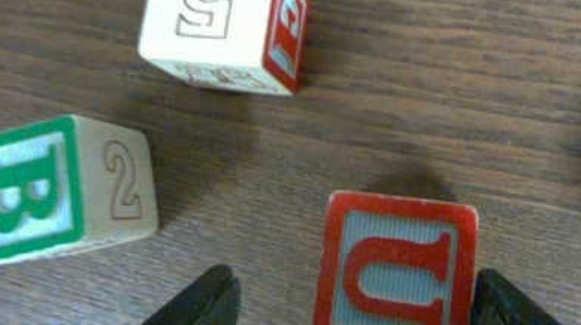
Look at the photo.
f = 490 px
Depth-wise, along the approach, the block @ column 58, row 173 lies in front of the fingers by 0.9 inches.
To center on the block @ column 58, row 173, the arm must translate left.
The up/down offset of the block @ column 58, row 173 from the tool axis, in the end effector's frame, is 0.5 inches up.
